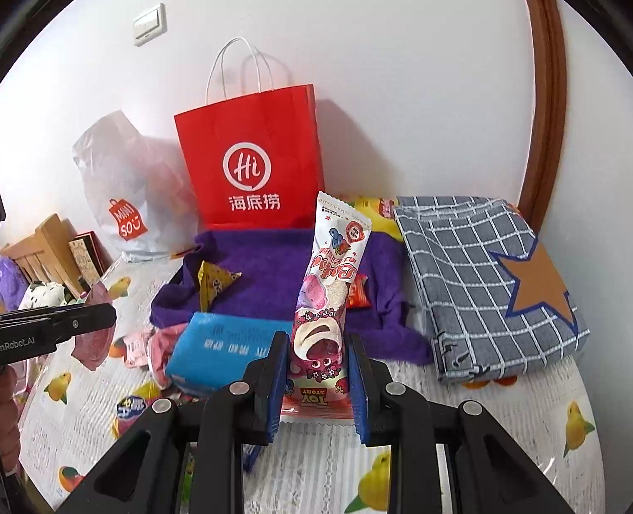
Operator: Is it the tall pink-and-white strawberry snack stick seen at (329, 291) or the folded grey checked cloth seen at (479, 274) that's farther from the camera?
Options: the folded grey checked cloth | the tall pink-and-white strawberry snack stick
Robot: the folded grey checked cloth
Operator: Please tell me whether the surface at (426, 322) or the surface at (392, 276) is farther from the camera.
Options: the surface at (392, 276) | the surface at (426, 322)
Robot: the surface at (392, 276)
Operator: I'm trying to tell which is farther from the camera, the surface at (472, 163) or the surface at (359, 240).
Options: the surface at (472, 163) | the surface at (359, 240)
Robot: the surface at (472, 163)
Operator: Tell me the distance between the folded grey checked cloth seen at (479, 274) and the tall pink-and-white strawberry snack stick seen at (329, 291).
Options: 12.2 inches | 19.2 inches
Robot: 12.2 inches
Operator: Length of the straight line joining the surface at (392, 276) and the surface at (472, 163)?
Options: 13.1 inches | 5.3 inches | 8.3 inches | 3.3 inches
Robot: 13.1 inches
